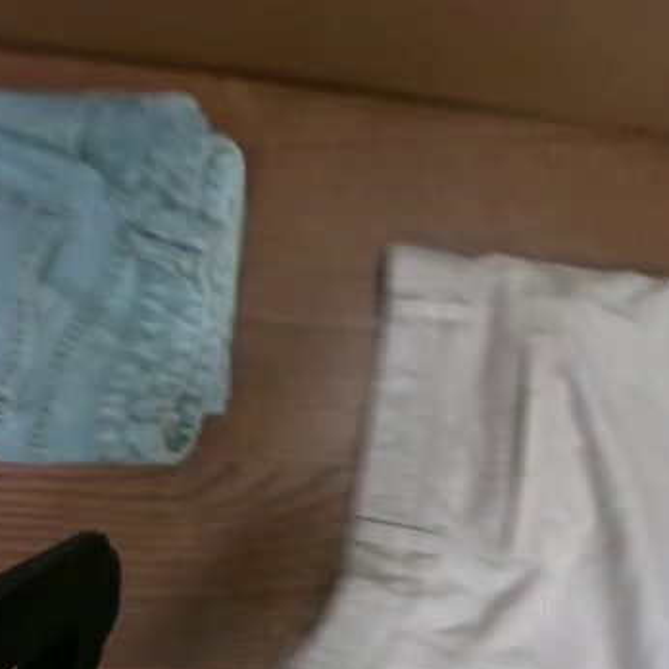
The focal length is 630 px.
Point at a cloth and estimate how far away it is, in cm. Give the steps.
Position in the image: (22, 218)
Edge pixels: (23, 93), (23, 460)
Size in pixels = 460 − 93 = 367 px
Real size ≈ 21.6 cm
Depth = focal length × real size / size in pixels = 630 × 21.6 / 367 = 37.1 cm
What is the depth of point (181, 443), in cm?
34.7
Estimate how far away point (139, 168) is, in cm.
36.7
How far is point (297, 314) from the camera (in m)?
0.41
